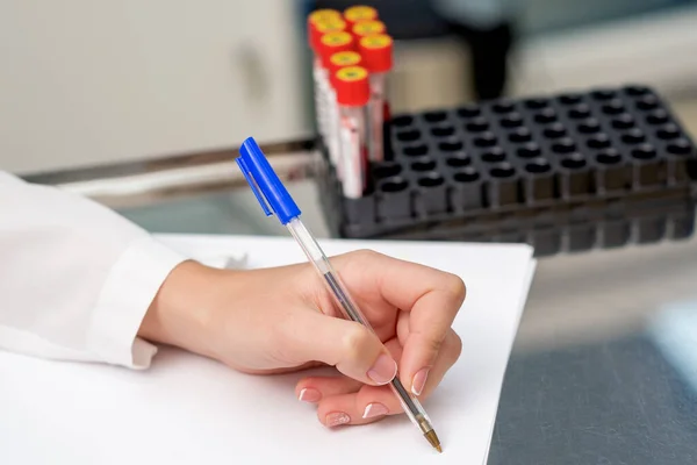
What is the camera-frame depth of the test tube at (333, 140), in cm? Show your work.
Edges: (359, 54), (337, 177)
Real size across the line of sight ≈ 7.1 cm
Size in the image = √((359 − 337)² + (177 − 54)²) = 125 px
Focal length ≈ 1550 px
Depth = focal length × real size / size in the image = 1550 × 7.1 / 125 = 88.0 cm
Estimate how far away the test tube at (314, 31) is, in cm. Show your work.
Edges: (325, 8), (325, 134)
Real size across the line of sight ≈ 7.3 cm
Size in the image = 134 − 8 = 126 px
Depth = focal length × real size / size in the image = 1550 × 7.3 / 126 = 89.8 cm
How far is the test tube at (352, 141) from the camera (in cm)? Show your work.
Edges: (348, 66), (360, 197)
Real size across the line of sight ≈ 7.3 cm
Size in the image = √((360 − 348)² + (197 − 66)²) = 132 px
Depth = focal length × real size / size in the image = 1550 × 7.3 / 132 = 85.7 cm
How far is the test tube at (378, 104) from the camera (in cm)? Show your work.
Edges: (375, 33), (375, 162)
Real size across the line of sight ≈ 7.3 cm
Size in the image = 162 − 33 = 129 px
Depth = focal length × real size / size in the image = 1550 × 7.3 / 129 = 87.7 cm
